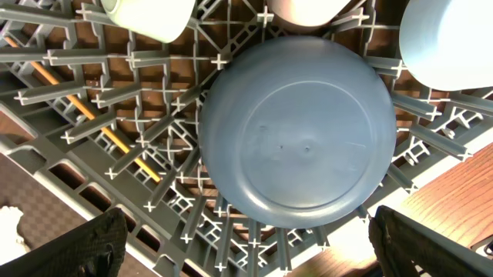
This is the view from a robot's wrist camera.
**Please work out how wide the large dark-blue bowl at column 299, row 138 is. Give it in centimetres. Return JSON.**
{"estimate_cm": 17.8}

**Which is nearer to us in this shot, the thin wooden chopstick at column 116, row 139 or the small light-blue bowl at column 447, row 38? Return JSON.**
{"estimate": "small light-blue bowl"}

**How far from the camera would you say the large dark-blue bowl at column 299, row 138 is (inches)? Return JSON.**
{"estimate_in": 8.5}

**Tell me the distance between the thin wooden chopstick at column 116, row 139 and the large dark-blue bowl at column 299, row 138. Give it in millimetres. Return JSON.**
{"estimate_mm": 234}

